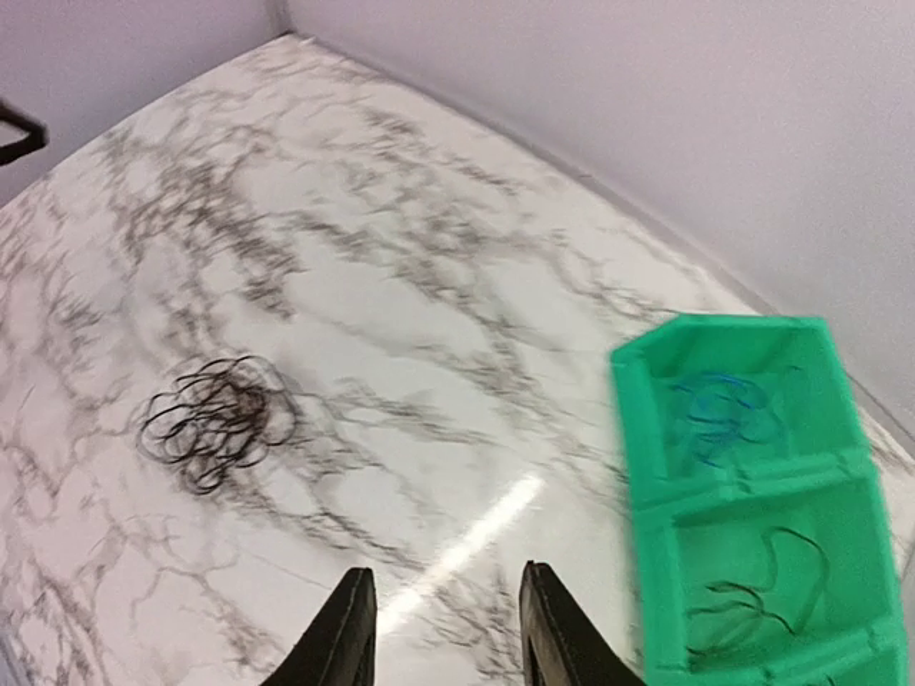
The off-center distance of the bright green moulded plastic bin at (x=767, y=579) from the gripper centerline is 23.6 centimeters right.
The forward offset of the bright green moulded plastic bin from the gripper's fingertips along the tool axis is 11.2 centimeters.
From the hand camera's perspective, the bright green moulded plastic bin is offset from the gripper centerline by 19.4 centimeters down.
